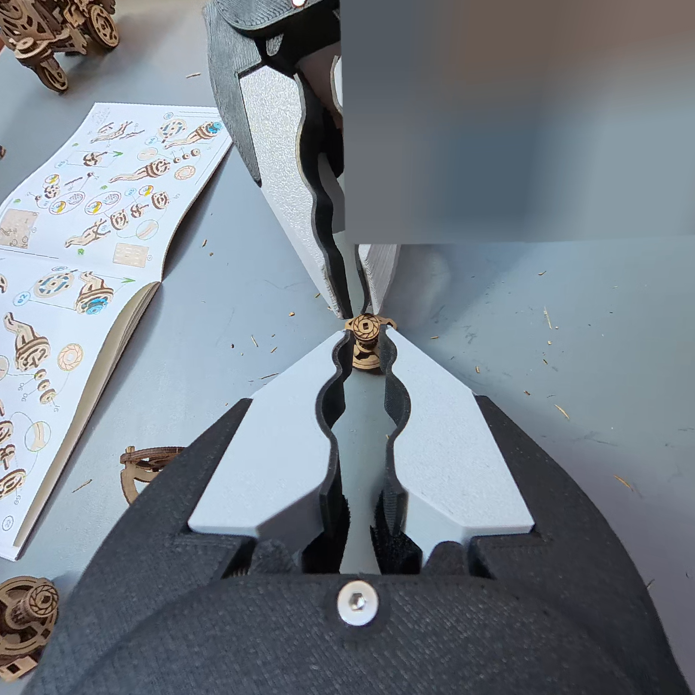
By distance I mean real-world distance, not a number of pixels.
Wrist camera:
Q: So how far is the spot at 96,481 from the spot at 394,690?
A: Roughly 18.8 cm in a straight line.
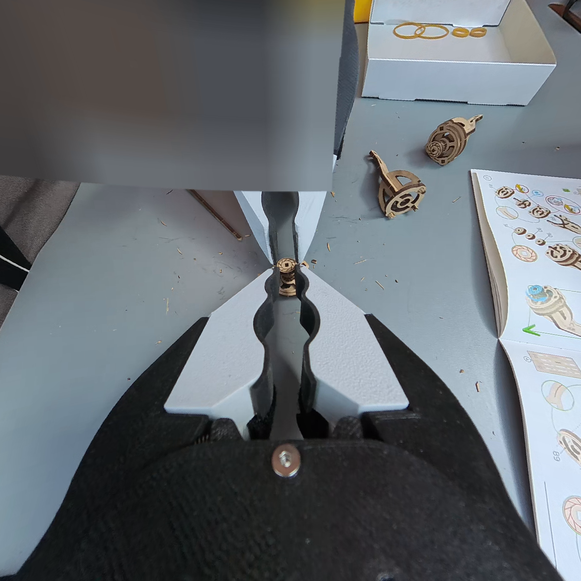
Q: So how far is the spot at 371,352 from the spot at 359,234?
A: Roughly 13.3 cm in a straight line.
